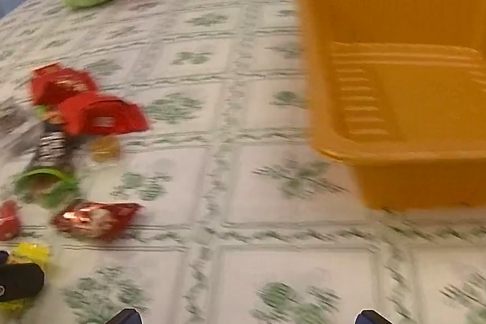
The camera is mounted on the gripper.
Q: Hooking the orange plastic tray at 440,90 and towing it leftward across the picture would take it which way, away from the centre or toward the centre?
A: toward the centre
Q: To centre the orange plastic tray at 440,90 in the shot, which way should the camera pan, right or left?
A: right
